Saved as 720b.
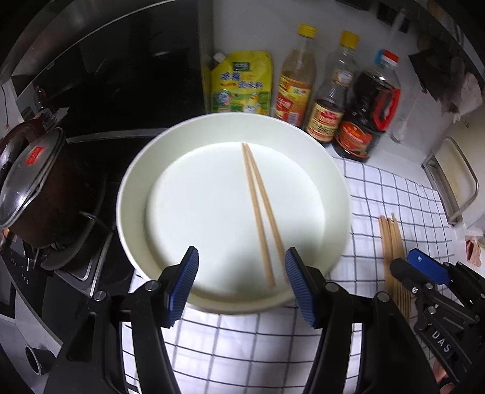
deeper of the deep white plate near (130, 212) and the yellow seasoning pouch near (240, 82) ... the yellow seasoning pouch
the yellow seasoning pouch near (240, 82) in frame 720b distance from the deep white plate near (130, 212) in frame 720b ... 318mm
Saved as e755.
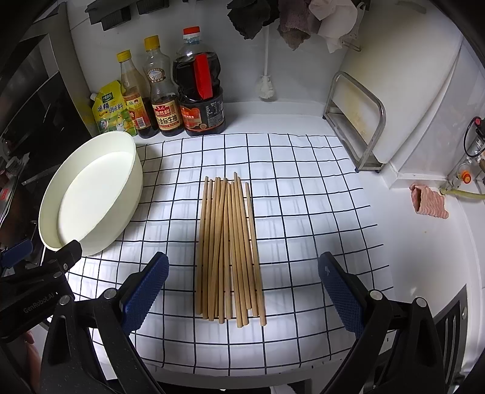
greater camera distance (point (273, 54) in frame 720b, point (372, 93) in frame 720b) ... point (273, 54) in frame 720b
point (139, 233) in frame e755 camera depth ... 286mm
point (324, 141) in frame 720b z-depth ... 349mm
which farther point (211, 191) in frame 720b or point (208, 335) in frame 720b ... point (211, 191) in frame 720b
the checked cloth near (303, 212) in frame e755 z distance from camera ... 306mm
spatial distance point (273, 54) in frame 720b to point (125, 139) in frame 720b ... 390mm
